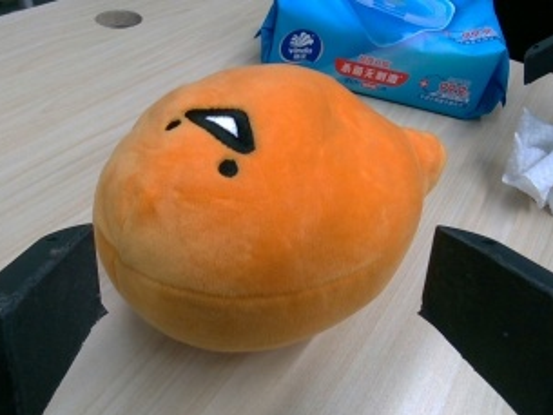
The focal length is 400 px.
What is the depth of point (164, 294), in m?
0.123
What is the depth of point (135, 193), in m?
0.120
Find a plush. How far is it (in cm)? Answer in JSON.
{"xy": [260, 209], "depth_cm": 11.6}
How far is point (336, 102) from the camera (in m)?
0.147
